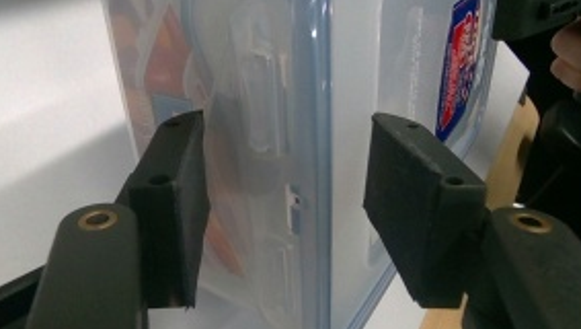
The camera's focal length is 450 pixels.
1. At what distance from the camera does the spot at x=395, y=237 appear? Answer in mm.
The camera is 99 mm from the spot at x=395, y=237.
2. Distance from the side latch located at x=259, y=85 to the spot at x=423, y=140? Answer in mm.
They're about 39 mm apart.
3. I'd like to know the distance between the spot at x=532, y=272 and the spot at x=241, y=103. Answer in mm.
74 mm or so.
4. For this image, determine the depth of the side latch located at x=259, y=85. Answer in mm.
About 106 mm from the camera.
5. Range to the spot at x=241, y=103? Answer in mm.
114 mm.
